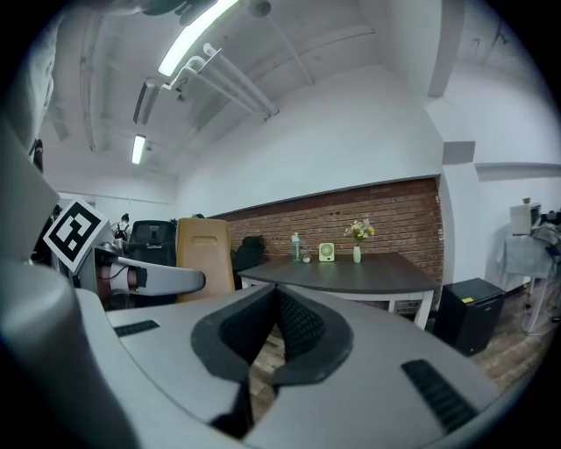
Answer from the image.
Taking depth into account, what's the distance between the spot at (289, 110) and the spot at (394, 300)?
226 centimetres
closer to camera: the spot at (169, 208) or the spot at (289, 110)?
the spot at (289, 110)
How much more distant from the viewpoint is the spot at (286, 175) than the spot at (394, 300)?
109 centimetres
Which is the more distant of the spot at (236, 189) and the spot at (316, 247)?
the spot at (236, 189)
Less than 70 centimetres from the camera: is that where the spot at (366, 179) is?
no
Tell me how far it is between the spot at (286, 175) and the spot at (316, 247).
91 centimetres
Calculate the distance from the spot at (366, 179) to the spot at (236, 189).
176 centimetres
